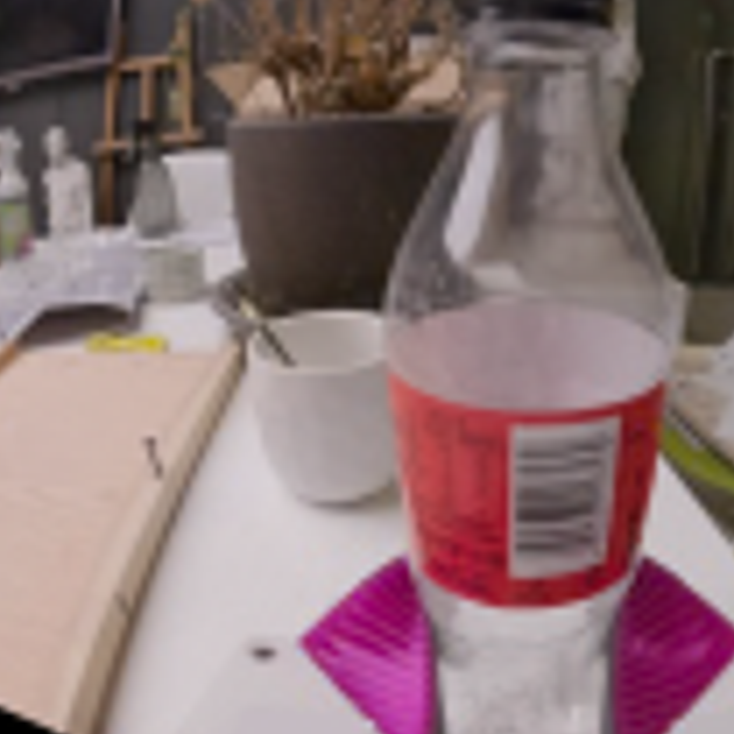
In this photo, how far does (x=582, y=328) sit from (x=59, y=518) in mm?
349

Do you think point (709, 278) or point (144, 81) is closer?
point (144, 81)

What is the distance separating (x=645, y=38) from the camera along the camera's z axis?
8.134ft

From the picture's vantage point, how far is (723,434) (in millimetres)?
836

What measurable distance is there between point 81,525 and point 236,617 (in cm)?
12.4

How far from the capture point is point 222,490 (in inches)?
14.40

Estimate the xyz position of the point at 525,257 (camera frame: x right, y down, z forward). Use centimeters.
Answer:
(2.2, -1.5, 8.2)

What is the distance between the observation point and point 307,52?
0.51 meters

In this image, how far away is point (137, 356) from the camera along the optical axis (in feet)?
1.82

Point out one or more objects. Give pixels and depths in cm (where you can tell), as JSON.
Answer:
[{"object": "wooden board", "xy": [3, 532]}, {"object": "white table", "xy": [264, 624], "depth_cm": 26.5}, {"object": "white cup", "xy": [335, 405], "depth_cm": 30.9}, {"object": "clear plastic water bottle", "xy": [525, 307]}]

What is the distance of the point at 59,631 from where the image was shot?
9.84 inches

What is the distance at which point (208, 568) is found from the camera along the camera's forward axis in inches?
11.89

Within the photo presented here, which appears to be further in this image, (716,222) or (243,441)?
(716,222)

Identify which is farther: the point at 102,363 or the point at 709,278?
the point at 709,278

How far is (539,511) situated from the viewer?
0.09 m

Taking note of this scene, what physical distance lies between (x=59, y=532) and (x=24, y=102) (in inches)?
108.51

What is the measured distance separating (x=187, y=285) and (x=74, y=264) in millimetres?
301

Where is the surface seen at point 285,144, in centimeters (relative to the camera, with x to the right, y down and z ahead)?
(-7.2, -17.4, 47.2)
